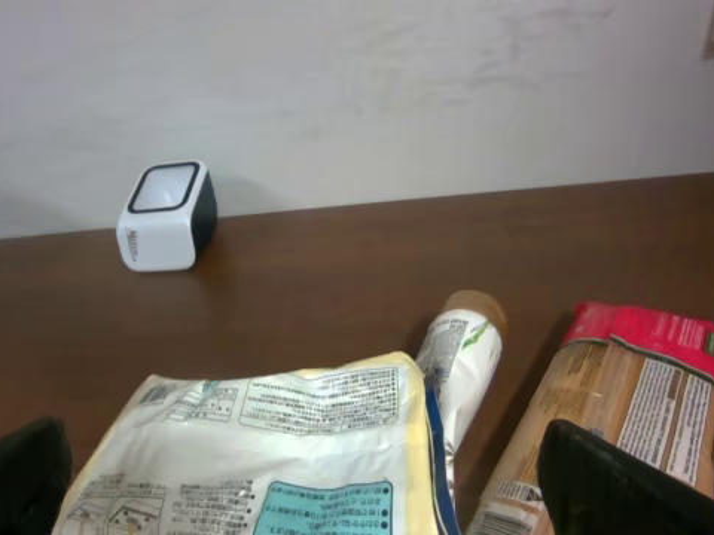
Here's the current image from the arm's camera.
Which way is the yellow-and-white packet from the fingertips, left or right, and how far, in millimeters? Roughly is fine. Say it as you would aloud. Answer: Thirteen millimetres to the left.
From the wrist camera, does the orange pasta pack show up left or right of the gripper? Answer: Right.
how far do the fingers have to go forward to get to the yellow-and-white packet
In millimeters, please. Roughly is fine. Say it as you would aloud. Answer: One hundred fourteen millimetres.
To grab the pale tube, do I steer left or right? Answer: Right.
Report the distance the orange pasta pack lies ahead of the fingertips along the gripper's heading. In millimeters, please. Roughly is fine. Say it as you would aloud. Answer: One hundred thirty-six millimetres.
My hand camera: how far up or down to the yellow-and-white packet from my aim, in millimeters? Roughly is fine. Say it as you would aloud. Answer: One hundred fourteen millimetres down.
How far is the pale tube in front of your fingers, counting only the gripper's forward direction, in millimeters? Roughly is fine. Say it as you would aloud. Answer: One hundred seventy millimetres.
